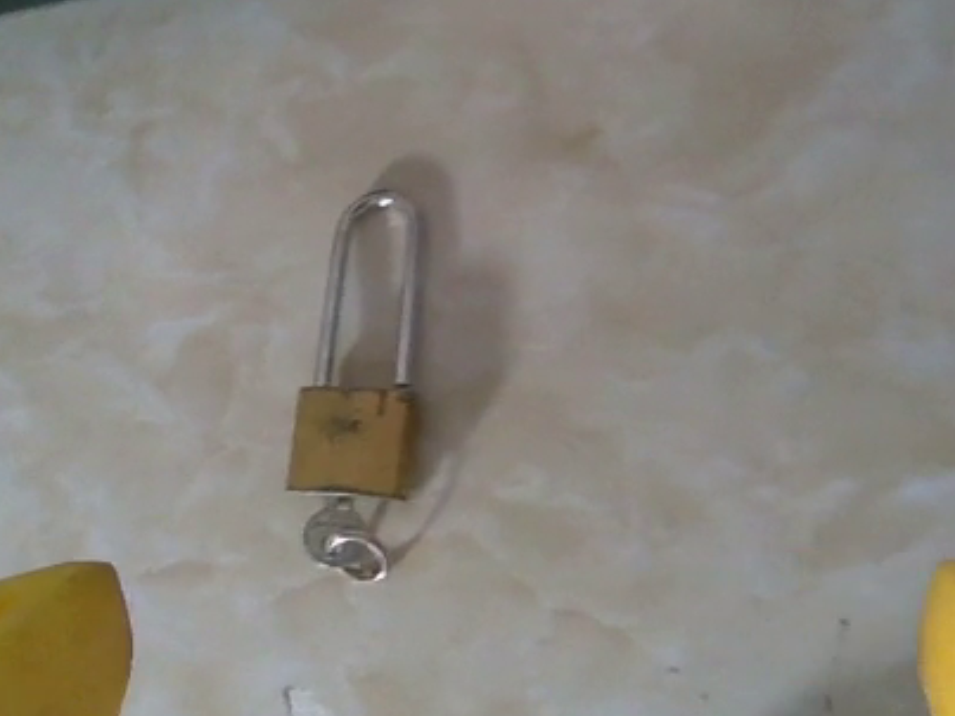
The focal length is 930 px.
[request] I'd like the distance from the camera to the padlock.
A) 22 cm B) 14 cm
[reply] A
[request] How far is the small key from where the picture was taken?
A) 23 cm B) 40 cm C) 13 cm D) 7 cm
[reply] A
